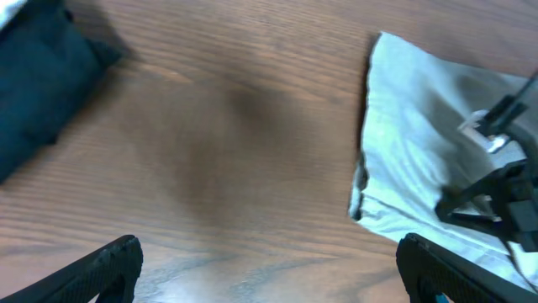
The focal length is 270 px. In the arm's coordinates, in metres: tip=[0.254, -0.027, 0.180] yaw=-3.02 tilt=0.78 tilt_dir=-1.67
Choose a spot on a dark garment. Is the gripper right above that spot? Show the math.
Dark garment: at (55, 63)
Where the gripper would land: (228, 241)
Gap right in the picture ≈ -0.144 m
Gap up in the picture ≈ 0.127 m
Picture right, in the arm's axes = (cos(yaw), sin(yaw)) = (cos(-3.02), sin(-3.02)) = (-0.993, -0.121)
Picture up, in the arm's axes = (-sin(yaw), cos(yaw)) = (0.121, -0.993)
Move = gap right · picture right + gap up · picture up = -0.144 · (-0.993, -0.121) + 0.127 · (0.121, -0.993) = (0.158, -0.109) m
Goal = tip + move = (0.254, -0.027) + (0.158, -0.109) = (0.412, -0.136) m
Distance to move = √(0.158² + (-0.109)²) = 0.192 m
Lined up (within 0.02 m)? 0.192 ≥ 0.02, so no
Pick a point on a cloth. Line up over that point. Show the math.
Cloth: at (429, 91)
Where the gripper would land: (228, 241)
Gap right in the picture ≈ 0.262 m
Gap up in the picture ≈ 0.199 m
Picture right, in the arm's axes = (cos(yaw), sin(yaw)) = (cos(-3.02), sin(-3.02)) = (-0.993, -0.121)
Picture up, in the arm's axes = (-sin(yaw), cos(yaw)) = (0.121, -0.993)
Move = gap right · picture right + gap up · picture up = 0.262 · (-0.993, -0.121) + 0.199 · (0.121, -0.993) = (-0.236, -0.229) m
Goal = tip + move = (0.254, -0.027) + (-0.236, -0.229) = (0.018, -0.256) m
Distance to move = √((-0.236)² + (-0.229)²) = 0.329 m
Lined up before the move (within 0.02 m)? 0.329 ≥ 0.02, so no
